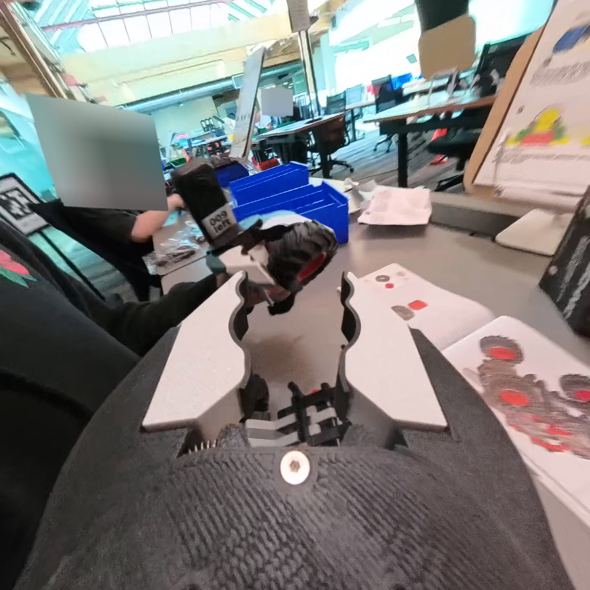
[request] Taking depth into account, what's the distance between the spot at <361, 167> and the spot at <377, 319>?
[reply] approx. 431 cm
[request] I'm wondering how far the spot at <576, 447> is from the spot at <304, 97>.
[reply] approx. 550 cm
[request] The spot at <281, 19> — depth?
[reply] approx. 487 cm
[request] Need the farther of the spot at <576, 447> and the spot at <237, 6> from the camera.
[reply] the spot at <237, 6>
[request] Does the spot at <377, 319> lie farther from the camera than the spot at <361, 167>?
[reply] no
